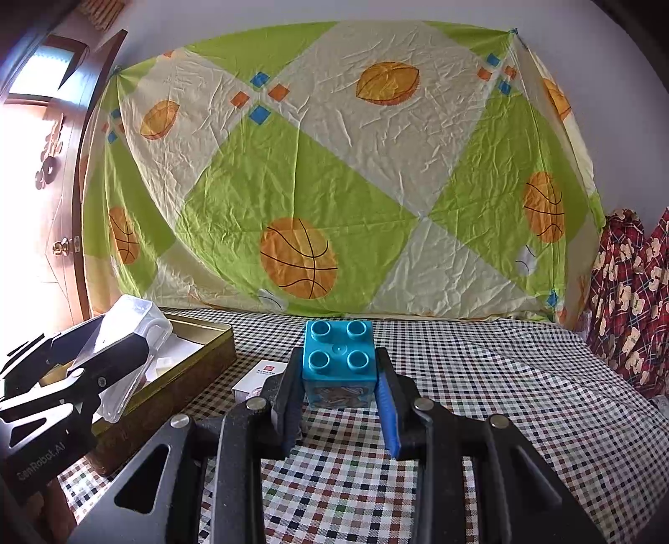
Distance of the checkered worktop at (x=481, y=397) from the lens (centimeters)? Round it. In this image, the depth of the checkered worktop at (x=481, y=397) is roughly 26 centimeters.
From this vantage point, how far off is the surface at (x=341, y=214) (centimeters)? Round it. The z-distance from the camera to the surface at (x=341, y=214) is 46 centimeters.
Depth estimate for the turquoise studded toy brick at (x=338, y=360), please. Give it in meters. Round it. The turquoise studded toy brick at (x=338, y=360) is at a depth of 0.10 meters.
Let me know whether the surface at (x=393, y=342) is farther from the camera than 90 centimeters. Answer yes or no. no
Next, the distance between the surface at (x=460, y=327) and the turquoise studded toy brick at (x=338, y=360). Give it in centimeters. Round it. In the real scene, the surface at (x=460, y=327) and the turquoise studded toy brick at (x=338, y=360) are separated by 43 centimeters, point to point.
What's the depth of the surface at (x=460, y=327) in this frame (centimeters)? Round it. From the viewpoint of this photo, the surface at (x=460, y=327) is 45 centimeters away.
